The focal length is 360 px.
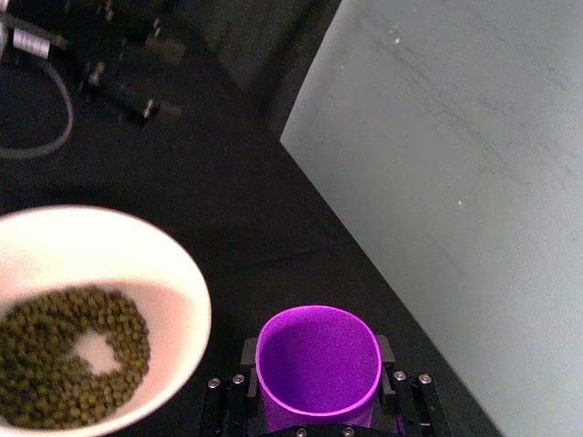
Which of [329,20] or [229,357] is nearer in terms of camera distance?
[229,357]

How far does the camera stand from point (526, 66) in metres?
0.563

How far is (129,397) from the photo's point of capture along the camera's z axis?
21.5 centimetres

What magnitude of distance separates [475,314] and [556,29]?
0.481 m

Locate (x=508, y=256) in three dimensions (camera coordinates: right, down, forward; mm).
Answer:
(373, 64, 609)

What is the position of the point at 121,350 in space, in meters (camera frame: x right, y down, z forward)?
(-0.111, 0.086, 0.234)

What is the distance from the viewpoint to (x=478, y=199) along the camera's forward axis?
63.4 centimetres

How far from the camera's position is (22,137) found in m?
0.338

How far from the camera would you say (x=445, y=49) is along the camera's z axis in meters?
0.647

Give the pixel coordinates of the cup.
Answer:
(318, 362)

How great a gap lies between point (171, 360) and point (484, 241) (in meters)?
0.592

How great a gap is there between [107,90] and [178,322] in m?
0.191

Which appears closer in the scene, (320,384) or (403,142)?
(320,384)

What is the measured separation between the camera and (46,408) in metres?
0.192

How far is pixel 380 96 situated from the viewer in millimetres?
753

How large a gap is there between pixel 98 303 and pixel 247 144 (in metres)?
0.327

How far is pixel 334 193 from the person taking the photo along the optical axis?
2.857 ft

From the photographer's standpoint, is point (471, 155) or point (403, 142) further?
point (403, 142)
